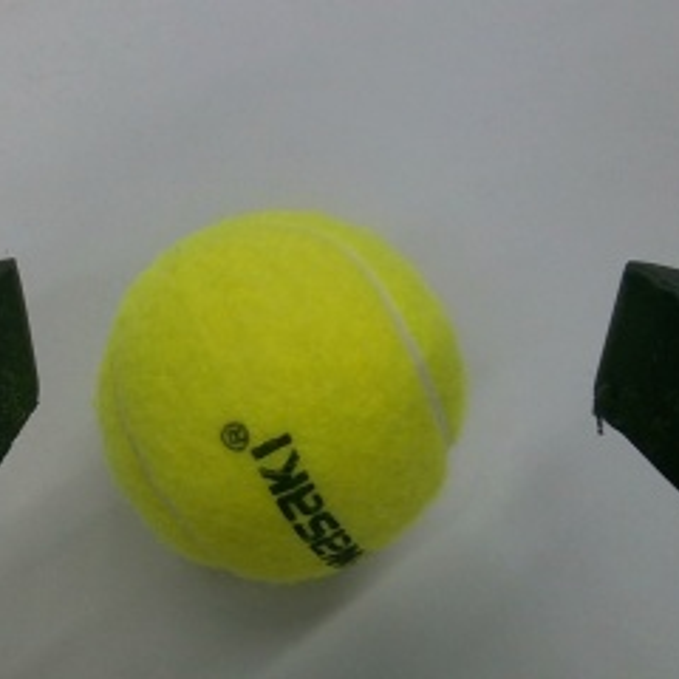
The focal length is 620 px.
Give your best guess for how wide the tennis ball is.
(A) 33 mm
(B) 57 mm
(C) 19 mm
(D) 100 mm
Answer: (B)
What's the range from the camera to the tennis ball?
(A) 177 mm
(B) 85 mm
Answer: (B)
